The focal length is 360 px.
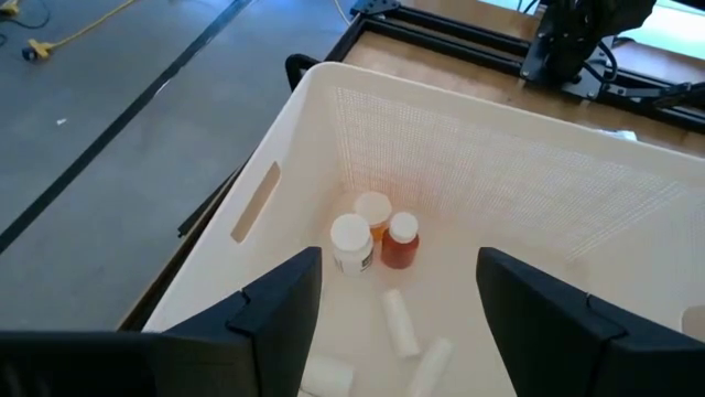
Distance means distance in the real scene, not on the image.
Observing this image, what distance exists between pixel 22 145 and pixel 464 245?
6.450ft

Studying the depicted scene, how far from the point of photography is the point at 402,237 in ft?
1.25

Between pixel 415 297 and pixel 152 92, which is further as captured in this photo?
pixel 152 92

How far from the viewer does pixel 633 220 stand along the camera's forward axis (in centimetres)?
35.6

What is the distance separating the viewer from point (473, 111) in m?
0.34

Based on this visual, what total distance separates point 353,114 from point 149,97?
5.486ft

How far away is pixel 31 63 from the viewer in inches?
70.53

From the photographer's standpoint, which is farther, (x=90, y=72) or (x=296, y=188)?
(x=90, y=72)

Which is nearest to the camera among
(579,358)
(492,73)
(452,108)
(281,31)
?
(579,358)

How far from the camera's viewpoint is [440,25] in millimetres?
680

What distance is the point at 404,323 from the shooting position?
42.1 cm

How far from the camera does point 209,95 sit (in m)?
1.70

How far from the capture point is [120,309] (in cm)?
122.4

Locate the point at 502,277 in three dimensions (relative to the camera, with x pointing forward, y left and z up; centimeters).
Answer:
(8.7, -3.6, -1.9)

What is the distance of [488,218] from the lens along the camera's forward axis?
1.491 feet

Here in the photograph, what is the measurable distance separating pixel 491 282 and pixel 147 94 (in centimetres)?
199.0

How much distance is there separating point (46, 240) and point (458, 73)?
5.196 feet

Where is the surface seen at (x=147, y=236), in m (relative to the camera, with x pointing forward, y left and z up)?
(1.353, 0.796, -0.133)

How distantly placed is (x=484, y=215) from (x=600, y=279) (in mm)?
148

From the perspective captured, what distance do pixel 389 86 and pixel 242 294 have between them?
1.035 ft

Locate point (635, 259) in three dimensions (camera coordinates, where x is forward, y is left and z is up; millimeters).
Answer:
(364, -288, -60)

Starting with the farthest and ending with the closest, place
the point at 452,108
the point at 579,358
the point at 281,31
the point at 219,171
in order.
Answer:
1. the point at 281,31
2. the point at 219,171
3. the point at 452,108
4. the point at 579,358

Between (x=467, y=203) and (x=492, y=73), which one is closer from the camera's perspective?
(x=467, y=203)
